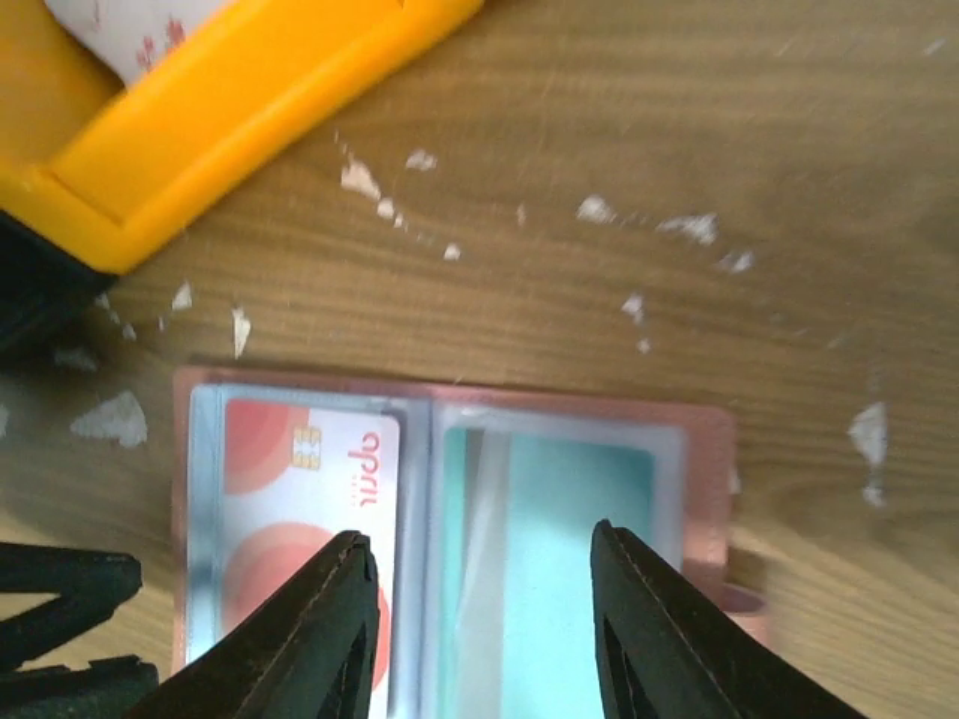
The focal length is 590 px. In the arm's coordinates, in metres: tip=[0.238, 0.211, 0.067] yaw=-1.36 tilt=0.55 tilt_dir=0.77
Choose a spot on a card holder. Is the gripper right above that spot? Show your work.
Card holder: pixel (507, 475)
Going straight down, the gripper lands at: (544, 499)
Error right in the picture ≈ -0.009 m
Error up in the picture ≈ 0.005 m
Picture right, in the arm's axes = (cos(yaw), sin(yaw)) = (cos(-1.36), sin(-1.36)) = (0.209, -0.978)
Picture up, in the arm's axes = (-sin(yaw), cos(yaw)) = (0.978, 0.209)
Move = error right × picture right + error up × picture up = -0.009 × (0.209, -0.978) + 0.005 × (0.978, 0.209) = (0.003, 0.010) m
New position = tip + move = (0.238, 0.211) + (0.003, 0.010) = (0.241, 0.221) m
Distance to move = √(0.003² + 0.010²) = 0.010 m
Lined up (within 0.02 m)? 0.010 < 0.02, so yes
